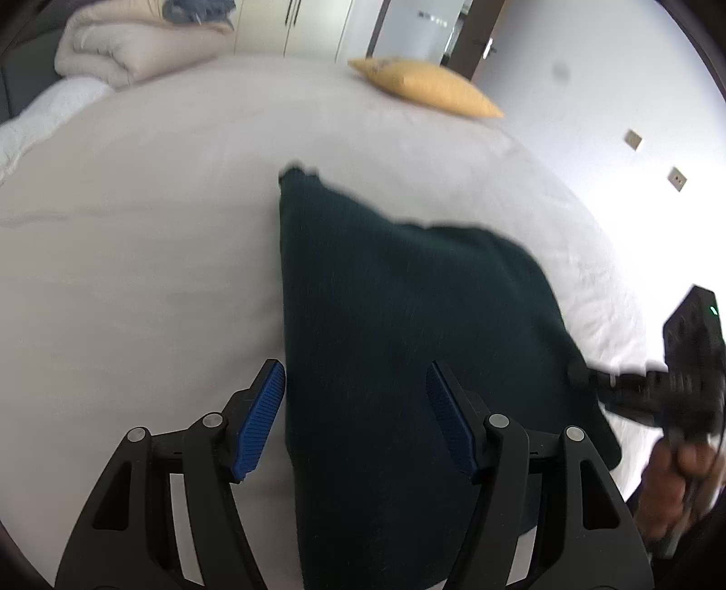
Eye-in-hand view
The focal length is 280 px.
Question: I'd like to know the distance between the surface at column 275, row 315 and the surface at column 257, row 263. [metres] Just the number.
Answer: 0.048

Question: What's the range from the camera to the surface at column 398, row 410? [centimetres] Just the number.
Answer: 13.5

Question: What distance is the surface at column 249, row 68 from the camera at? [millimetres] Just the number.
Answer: 699

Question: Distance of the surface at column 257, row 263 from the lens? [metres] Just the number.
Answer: 0.203

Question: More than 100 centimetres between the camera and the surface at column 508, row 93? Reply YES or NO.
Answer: YES

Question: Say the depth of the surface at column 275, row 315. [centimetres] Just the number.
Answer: 18.2

